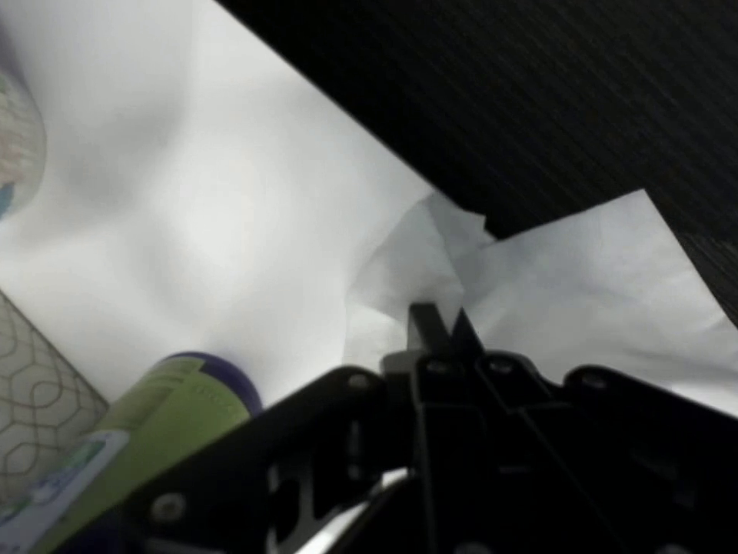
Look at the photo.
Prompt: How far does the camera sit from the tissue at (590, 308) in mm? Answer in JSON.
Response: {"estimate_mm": 191}

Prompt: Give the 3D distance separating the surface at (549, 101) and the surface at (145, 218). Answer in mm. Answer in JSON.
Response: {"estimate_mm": 858}

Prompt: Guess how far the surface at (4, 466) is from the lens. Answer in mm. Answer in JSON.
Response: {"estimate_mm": 160}

